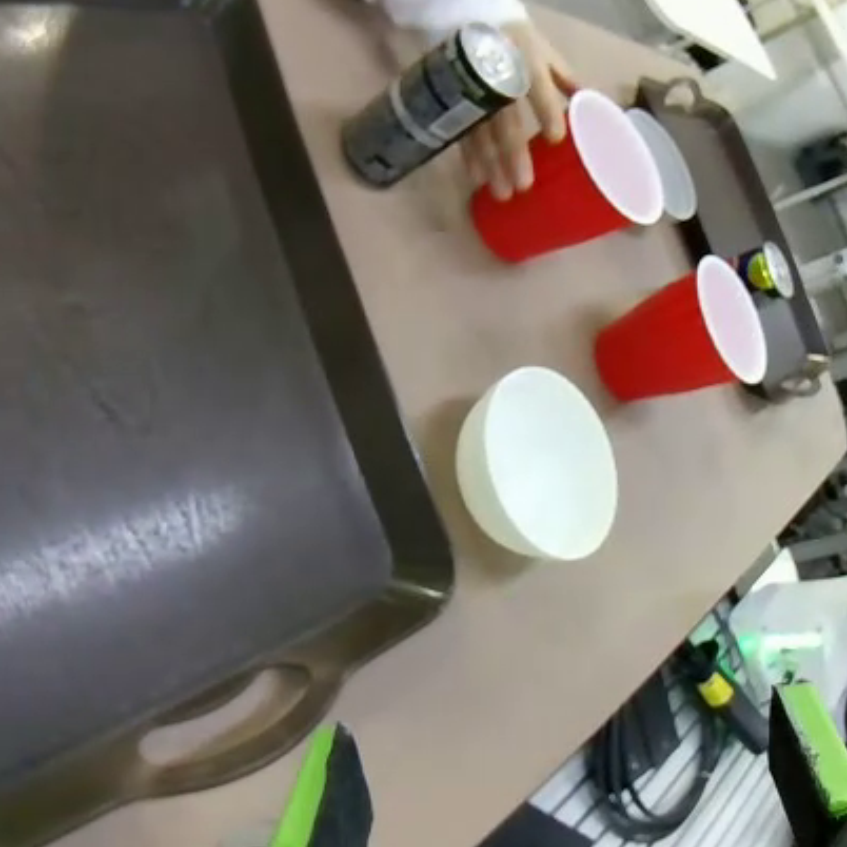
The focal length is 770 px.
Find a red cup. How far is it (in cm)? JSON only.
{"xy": [597, 180], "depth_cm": 45.2}
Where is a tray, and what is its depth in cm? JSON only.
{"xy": [142, 485], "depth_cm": 29.0}
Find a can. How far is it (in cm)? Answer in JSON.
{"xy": [475, 74], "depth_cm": 37.1}
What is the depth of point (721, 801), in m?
0.812
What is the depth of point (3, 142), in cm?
26.6
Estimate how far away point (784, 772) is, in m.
0.112
